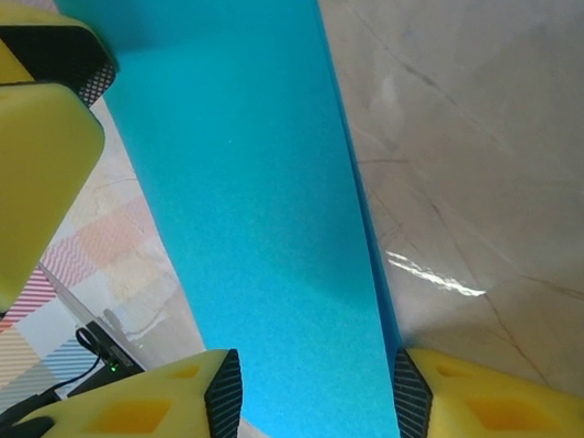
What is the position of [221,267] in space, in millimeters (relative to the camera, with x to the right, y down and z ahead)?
(-22, 15, 139)

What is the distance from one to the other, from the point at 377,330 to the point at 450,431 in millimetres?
34

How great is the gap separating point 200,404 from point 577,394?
0.06 m

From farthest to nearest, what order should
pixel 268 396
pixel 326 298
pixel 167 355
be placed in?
1. pixel 167 355
2. pixel 268 396
3. pixel 326 298

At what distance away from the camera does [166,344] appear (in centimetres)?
28.8

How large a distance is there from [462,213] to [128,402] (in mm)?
61

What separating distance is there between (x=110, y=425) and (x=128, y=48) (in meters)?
0.08

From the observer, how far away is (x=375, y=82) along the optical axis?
0.200 ft

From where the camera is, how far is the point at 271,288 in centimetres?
12.0

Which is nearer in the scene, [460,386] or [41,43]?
[460,386]

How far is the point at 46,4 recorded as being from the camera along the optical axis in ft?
0.42

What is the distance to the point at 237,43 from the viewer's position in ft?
0.25

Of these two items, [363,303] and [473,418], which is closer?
[473,418]

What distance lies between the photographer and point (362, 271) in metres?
0.09

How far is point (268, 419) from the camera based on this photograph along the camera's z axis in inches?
7.14

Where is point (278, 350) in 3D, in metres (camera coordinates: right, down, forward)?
(-0.004, 0.042, 0.139)

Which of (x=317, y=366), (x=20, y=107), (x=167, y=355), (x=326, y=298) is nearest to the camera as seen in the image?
(x=20, y=107)

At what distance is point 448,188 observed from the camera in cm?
6.2

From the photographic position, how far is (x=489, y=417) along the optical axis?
6.9 cm

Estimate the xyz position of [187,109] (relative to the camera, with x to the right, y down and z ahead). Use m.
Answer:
(-0.025, -0.026, 0.102)

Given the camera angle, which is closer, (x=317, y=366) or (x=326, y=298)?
(x=326, y=298)

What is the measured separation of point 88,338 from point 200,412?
52.9cm
